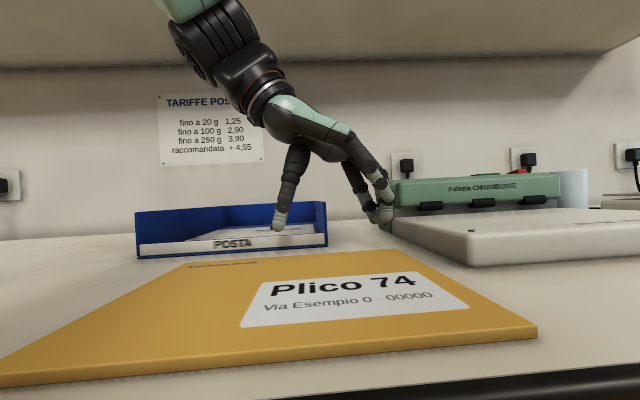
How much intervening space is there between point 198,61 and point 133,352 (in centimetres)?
25.3

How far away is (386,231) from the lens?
40.5cm

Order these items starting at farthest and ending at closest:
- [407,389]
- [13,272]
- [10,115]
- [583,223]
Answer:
[10,115], [13,272], [583,223], [407,389]

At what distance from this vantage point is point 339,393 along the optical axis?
8.0 centimetres

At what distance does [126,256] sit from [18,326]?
21.3cm

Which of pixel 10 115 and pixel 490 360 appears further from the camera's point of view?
pixel 10 115

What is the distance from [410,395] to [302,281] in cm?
10.4

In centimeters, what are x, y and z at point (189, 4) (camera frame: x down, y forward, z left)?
(-18.1, 21.8, 12.1)

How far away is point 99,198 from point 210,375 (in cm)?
83.3

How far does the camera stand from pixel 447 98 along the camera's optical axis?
0.728m

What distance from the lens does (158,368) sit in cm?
9.2

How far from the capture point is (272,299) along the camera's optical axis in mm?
143

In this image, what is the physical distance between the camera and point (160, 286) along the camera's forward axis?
17.8 cm

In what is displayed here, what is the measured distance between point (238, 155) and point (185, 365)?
0.659 m

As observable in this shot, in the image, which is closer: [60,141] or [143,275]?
[143,275]

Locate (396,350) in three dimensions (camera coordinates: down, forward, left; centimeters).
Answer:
(6.3, 9.8, -3.2)

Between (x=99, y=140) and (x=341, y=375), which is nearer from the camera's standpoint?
(x=341, y=375)

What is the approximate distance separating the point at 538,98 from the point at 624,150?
0.323 metres

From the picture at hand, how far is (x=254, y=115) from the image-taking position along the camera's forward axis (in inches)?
9.85

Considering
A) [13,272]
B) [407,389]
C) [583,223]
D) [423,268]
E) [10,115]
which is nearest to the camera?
[407,389]

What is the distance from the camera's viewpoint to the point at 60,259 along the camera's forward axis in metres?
0.336

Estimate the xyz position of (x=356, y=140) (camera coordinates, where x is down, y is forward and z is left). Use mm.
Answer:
(-59, 234, -36)

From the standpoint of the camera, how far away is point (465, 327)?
103mm
